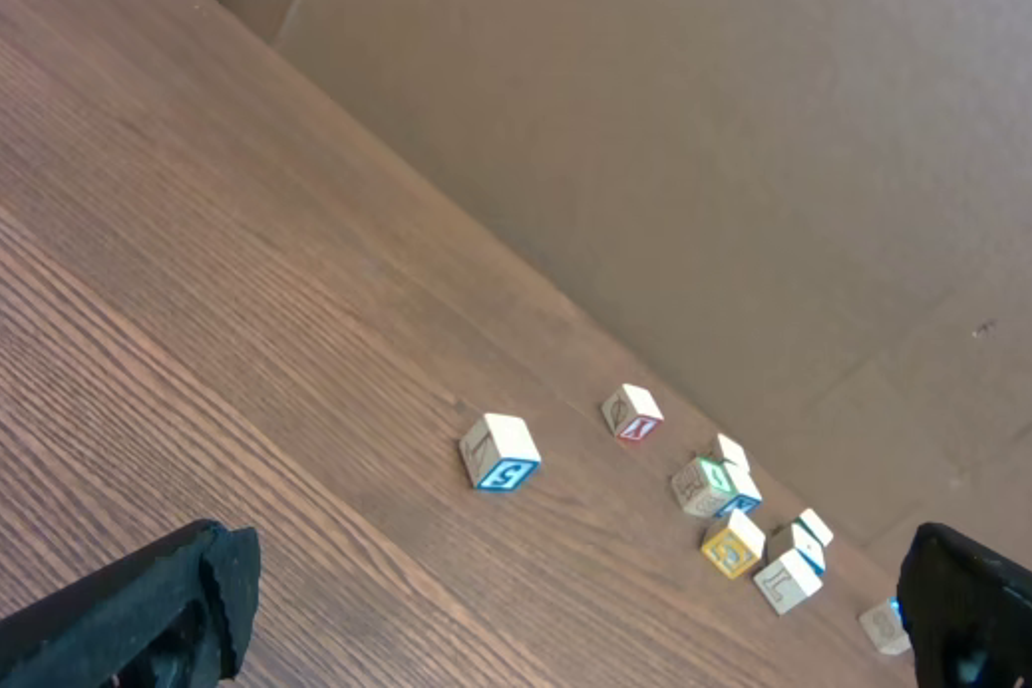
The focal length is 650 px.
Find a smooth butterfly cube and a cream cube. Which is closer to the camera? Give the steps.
Smooth butterfly cube: at (736, 537), depth ≈ 44.5 cm
Cream cube: at (498, 446), depth ≈ 34.7 cm
Comparison: 34.7 < 44.5
Closer to the camera: cream cube
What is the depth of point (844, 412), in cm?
62.0
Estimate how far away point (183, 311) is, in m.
0.318
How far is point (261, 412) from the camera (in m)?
0.302
